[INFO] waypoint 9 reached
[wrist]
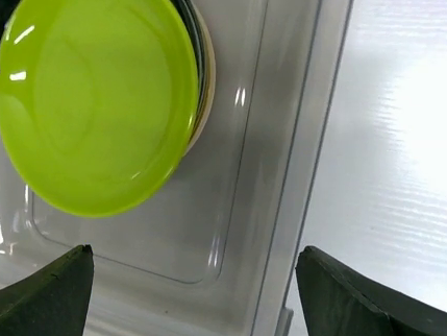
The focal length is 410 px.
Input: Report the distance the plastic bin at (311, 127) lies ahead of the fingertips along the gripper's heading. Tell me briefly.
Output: 132 mm forward.
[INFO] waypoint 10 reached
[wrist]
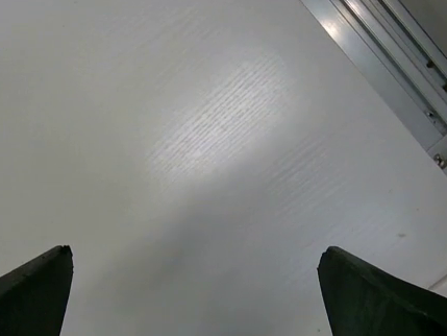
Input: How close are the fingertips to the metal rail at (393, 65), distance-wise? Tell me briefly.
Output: Around 271 mm to the metal rail at (393, 65).
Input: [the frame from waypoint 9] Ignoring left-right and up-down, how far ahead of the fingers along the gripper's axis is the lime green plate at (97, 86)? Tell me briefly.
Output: 134 mm ahead.
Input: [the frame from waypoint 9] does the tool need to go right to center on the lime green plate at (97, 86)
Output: No
